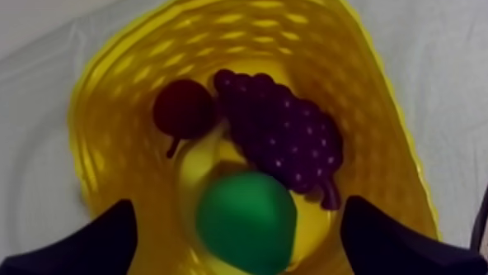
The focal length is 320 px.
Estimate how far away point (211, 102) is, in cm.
26.4
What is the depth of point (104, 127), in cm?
21.3
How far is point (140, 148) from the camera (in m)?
0.25
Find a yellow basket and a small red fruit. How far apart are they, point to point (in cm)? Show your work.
Yellow basket: pixel (368, 72), depth ~ 19.2 cm
Small red fruit: pixel (182, 109), depth ~ 25.5 cm
Difference across the image ~ 13.0 cm
Depth difference = 25.5 - 19.2 = 6.3 cm
Distance = sqrt(difference across the image**2 + depth difference**2) = sqrt(13.0**2 + 6.3**2) = 14.4 cm
